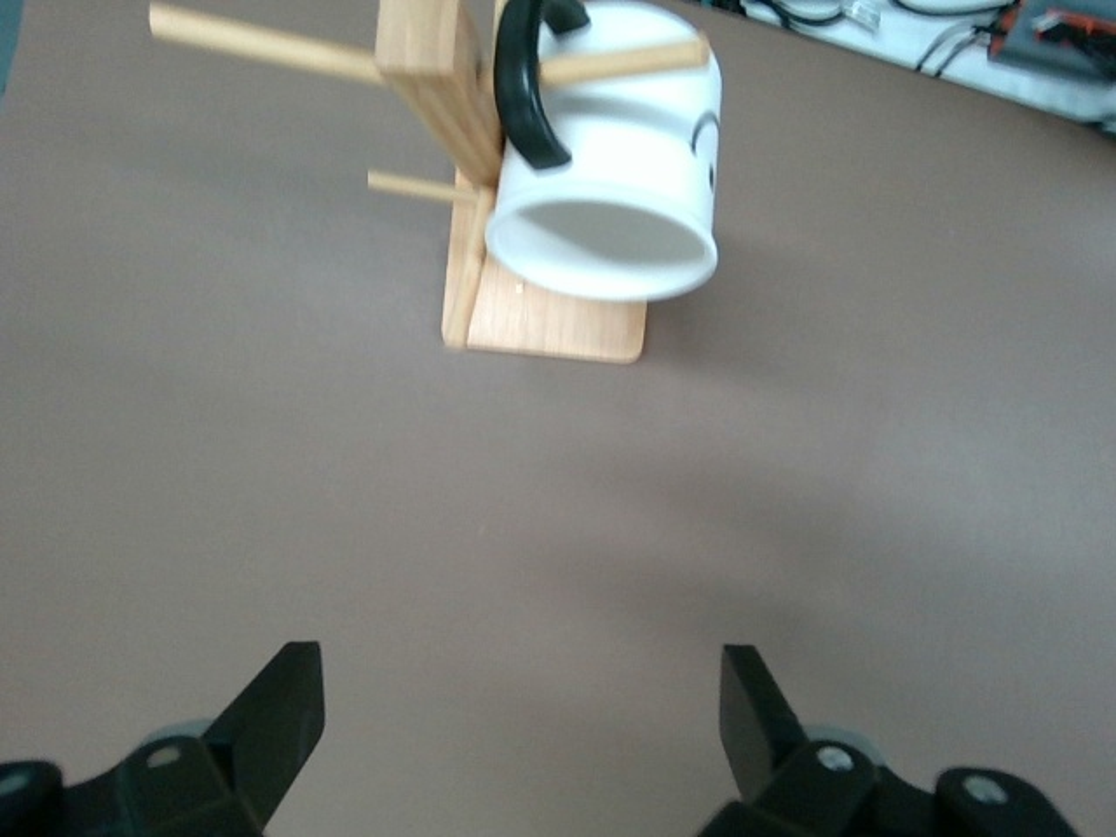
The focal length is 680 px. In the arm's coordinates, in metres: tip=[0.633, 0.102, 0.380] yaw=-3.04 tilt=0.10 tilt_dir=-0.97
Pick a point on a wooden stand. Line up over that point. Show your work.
Wooden stand: pixel (428, 56)
Spot straight below the gripper: (575, 501)
Gap right in the image ≈ -0.029 m
Gap up in the image ≈ 0.176 m
Image right, in the arm's axes = (cos(yaw), sin(yaw)) = (cos(-3.04), sin(-3.04)) = (-0.995, -0.101)
Image up, in the arm's axes = (-sin(yaw), cos(yaw)) = (0.101, -0.995)
Move = gap right × image right + gap up × image up = -0.029 × (-0.995, -0.101) + 0.176 × (0.101, -0.995) = (0.047, -0.172) m
Target = tip + move = (0.633, 0.102) + (0.047, -0.172) = (0.680, -0.070) m
Length of the move = √(0.047² + (-0.172)²) = 0.178 m
Lined up to begin with (within 0.02 m)? 0.178 ≥ 0.02, so no
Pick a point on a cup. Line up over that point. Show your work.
Cup: pixel (602, 217)
Spot straight below the gripper: (575, 501)
Gap right in the image ≈ 0.023 m
Gap up in the image ≈ 0.147 m
Image right, in the arm's axes = (cos(yaw), sin(yaw)) = (cos(-3.04), sin(-3.04)) = (-0.995, -0.101)
Image up, in the arm's axes = (-sin(yaw), cos(yaw)) = (0.101, -0.995)
Move = gap right × image right + gap up × image up = 0.023 × (-0.995, -0.101) + 0.147 × (0.101, -0.995) = (-0.008, -0.149) m
Target = tip + move = (0.633, 0.102) + (-0.008, -0.149) = (0.625, -0.047) m
Length of the move = √((-0.008)² + (-0.149)²) = 0.149 m
Lined up to begin with (within 0.02 m)? 0.149 ≥ 0.02, so no
